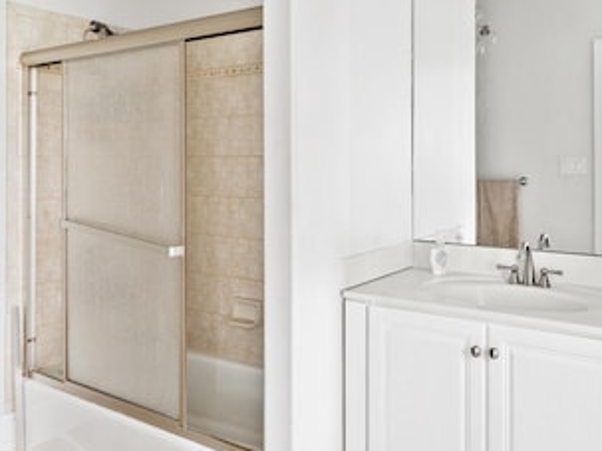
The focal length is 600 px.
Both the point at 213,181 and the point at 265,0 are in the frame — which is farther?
the point at 213,181

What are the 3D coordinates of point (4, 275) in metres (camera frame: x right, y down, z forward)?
(-1.28, 0.20, 2.70)

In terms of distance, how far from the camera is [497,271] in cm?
221

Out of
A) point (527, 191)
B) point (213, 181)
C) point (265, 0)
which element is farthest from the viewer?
point (213, 181)

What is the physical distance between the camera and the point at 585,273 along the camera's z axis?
204cm

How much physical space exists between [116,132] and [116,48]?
0.33 metres

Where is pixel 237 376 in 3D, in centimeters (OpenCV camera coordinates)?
(-26, 60, 258)

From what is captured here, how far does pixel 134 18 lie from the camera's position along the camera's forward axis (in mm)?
3177

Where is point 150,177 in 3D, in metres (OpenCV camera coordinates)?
(-0.58, -0.19, 2.33)

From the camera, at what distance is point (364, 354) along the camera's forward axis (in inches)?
77.7

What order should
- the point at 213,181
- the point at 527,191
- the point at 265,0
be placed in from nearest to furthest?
the point at 265,0
the point at 527,191
the point at 213,181

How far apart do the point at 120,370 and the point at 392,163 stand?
1326 millimetres

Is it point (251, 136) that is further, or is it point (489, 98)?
point (251, 136)

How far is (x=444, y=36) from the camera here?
89.1 inches

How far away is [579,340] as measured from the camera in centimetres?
159

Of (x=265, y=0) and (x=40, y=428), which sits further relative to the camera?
(x=40, y=428)

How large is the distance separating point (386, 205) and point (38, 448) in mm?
1796

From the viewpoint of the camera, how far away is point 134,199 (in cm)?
239

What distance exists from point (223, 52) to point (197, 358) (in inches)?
47.6

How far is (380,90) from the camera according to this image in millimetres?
2163

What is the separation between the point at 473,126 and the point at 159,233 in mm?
1250

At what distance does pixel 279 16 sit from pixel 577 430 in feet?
4.54

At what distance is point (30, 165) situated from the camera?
107 inches
